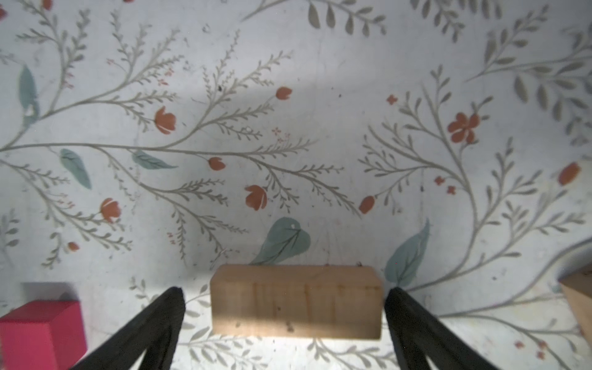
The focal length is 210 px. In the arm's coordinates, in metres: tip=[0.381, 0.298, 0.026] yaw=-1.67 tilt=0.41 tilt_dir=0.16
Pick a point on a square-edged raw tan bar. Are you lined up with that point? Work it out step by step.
Square-edged raw tan bar: at (296, 301)
Spot straight below the gripper: (283, 298)
Gap right in the image ≈ 0.007 m
Gap up in the image ≈ 0.001 m
Image right, in the arm's axes = (cos(yaw), sin(yaw)) = (cos(-1.67), sin(-1.67)) = (-0.099, -0.995)
Image up, in the arm's axes = (-sin(yaw), cos(yaw)) = (0.995, -0.099)
Move = gap right × image right + gap up × image up = 0.007 × (-0.099, -0.995) + 0.001 × (0.995, -0.099) = (0.000, -0.007) m
New position = tip + move = (0.381, 0.298) + (0.000, -0.007) = (0.381, 0.291) m
Length of the move = √(0.000² + (-0.007)²) = 0.007 m
Lined up (within 0.02 m)? 0.007 < 0.02, so yes
